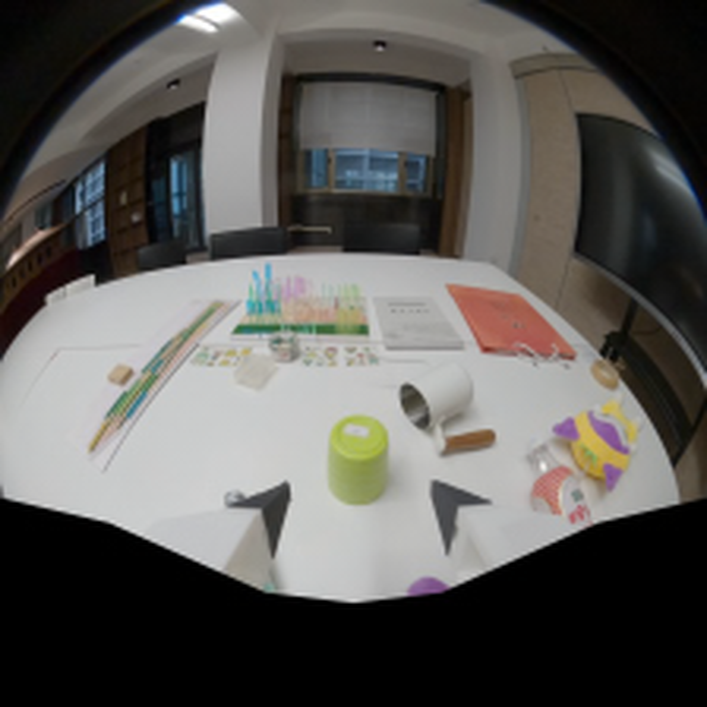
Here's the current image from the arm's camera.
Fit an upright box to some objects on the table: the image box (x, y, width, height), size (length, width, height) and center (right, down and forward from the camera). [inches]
1. green cup: [328, 417, 60, 88], [2.5, 2.2, 3.6], [0.2, 4.8, 10.9] in
2. white metal mug: [401, 363, 72, 66], [3.1, 3.0, 3.2], [4.6, 2.5, 14.9] in

